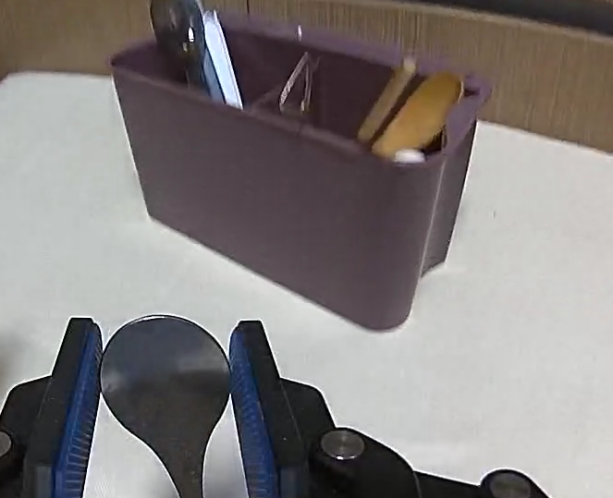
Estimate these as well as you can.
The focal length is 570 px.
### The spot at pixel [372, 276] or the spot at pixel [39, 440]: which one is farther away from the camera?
Probably the spot at pixel [372, 276].

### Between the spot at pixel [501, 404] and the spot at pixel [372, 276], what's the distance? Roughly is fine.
It comes to 89 mm.

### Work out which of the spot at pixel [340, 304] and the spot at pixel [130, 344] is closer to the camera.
Going with the spot at pixel [130, 344].

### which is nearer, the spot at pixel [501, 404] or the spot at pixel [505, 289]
The spot at pixel [501, 404], I think.

